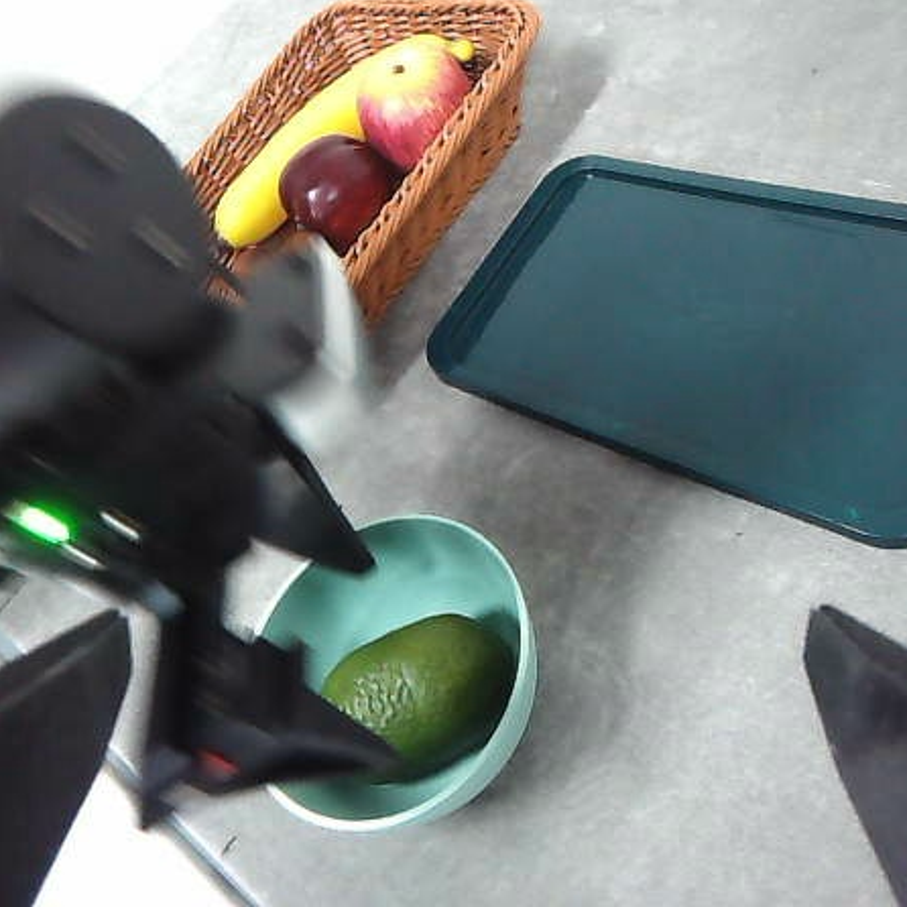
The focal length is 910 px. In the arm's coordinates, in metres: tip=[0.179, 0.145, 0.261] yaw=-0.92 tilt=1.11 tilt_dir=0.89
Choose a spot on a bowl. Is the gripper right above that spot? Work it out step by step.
Bowl: at (493, 613)
Spot straight below the gripper: below the picture
Error right in the picture ≈ -0.087 m
Error up in the picture ≈ 0.123 m
Picture right, in the arm's axes = (cos(yaw), sin(yaw)) = (cos(-0.92), sin(-0.92)) = (0.606, -0.796)
Picture up, in the arm's axes = (-sin(yaw), cos(yaw)) = (0.796, 0.606)
Move = error right × picture right + error up × picture up = -0.087 × (0.606, -0.796) + 0.123 × (0.796, 0.606) = (0.045, 0.144) m
Target = tip + move = (0.179, 0.145) + (0.045, 0.144) = (0.224, 0.289) m
Distance to move = √(0.045² + 0.144²) = 0.151 m
Lined up (within 0.02 m)? 0.151 ≥ 0.02, so no
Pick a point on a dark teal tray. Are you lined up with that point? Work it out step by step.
Dark teal tray: at (757, 338)
Spot straight below the gripper: below the picture
Error right in the picture ≈ 0.042 m
Error up in the picture ≈ 0.240 m
Picture right, in the arm's axes = (cos(yaw), sin(yaw)) = (cos(-0.92), sin(-0.92)) = (0.606, -0.796)
Picture up, in the arm's axes = (-sin(yaw), cos(yaw)) = (0.796, 0.606)
Move = error right × picture right + error up × picture up = 0.042 × (0.606, -0.796) + 0.240 × (0.796, 0.606) = (0.216, 0.112) m
Target = tip + move = (0.179, 0.145) + (0.216, 0.112) = (0.395, 0.257) m
Distance to move = √(0.216² + 0.112²) = 0.243 m
Lined up (within 0.02 m)? 0.243 ≥ 0.02, so no
